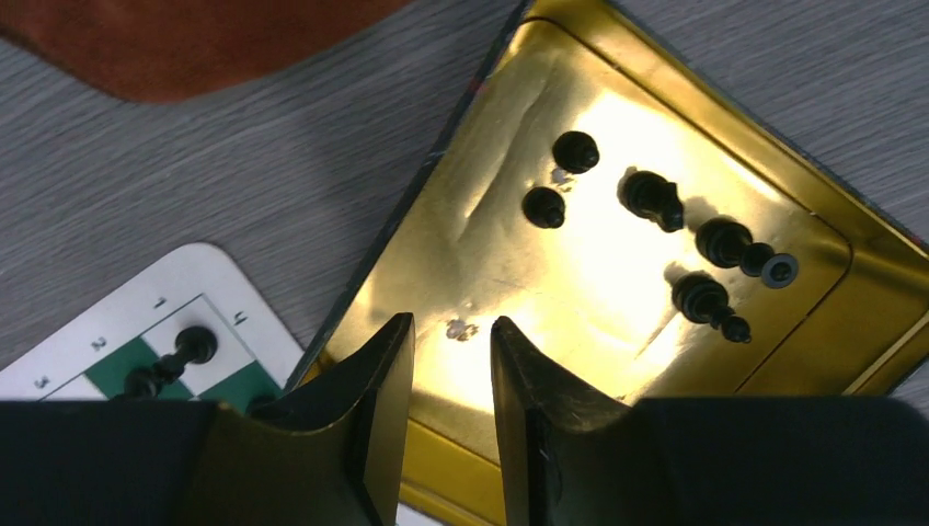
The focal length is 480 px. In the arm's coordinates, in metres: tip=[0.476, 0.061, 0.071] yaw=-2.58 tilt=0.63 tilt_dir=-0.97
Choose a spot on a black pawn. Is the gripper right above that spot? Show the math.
Black pawn: at (698, 295)
Spot straight below the gripper: (454, 282)
Error right in the image ~ 0.099 m
Error up in the image ~ -0.003 m
Image right, in the arm's axes = (cos(yaw), sin(yaw)) = (cos(-2.58), sin(-2.58)) = (-0.846, -0.533)
Image up, in the arm's axes = (-sin(yaw), cos(yaw)) = (0.533, -0.846)
Move = error right * image right + error up * image up = 0.099 * (-0.846, -0.533) + (-0.003) * (0.533, -0.846) = (-0.085, -0.050) m
Target = tip + move = (0.476, 0.061) + (-0.085, -0.050) = (0.391, 0.011) m
Distance to move = sqrt((-0.085)**2 + (-0.050)**2) = 0.099 m
Lined up (within 0.02 m)? 0.099 >= 0.02, so no
